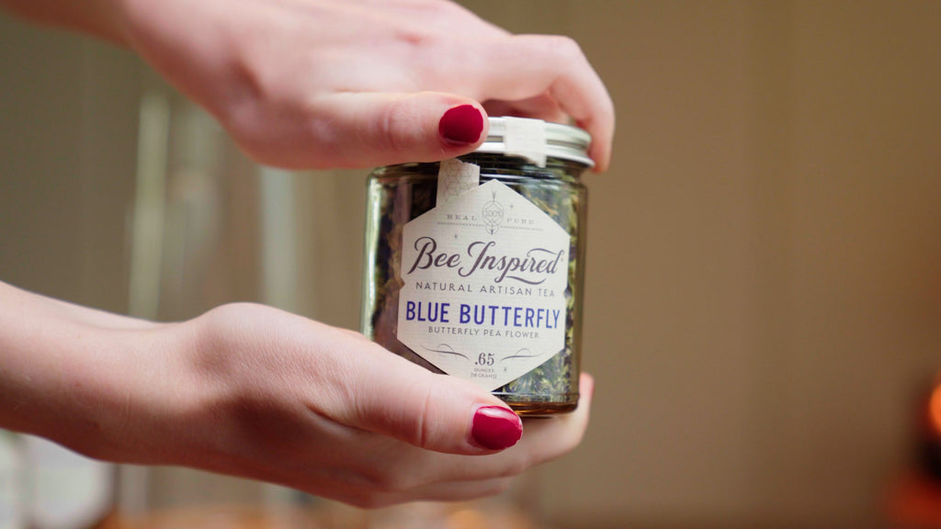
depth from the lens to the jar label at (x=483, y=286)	40 cm
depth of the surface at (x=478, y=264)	40 cm
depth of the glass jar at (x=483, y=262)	40 cm
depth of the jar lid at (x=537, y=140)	42 cm
